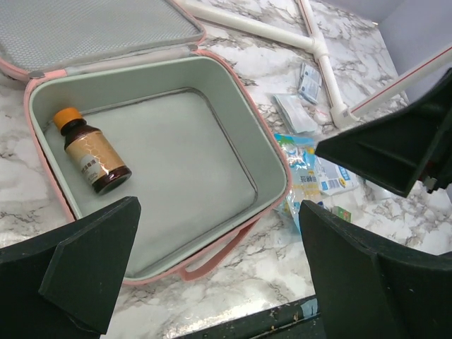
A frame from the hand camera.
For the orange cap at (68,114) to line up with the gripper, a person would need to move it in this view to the right.
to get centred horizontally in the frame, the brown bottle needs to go right.
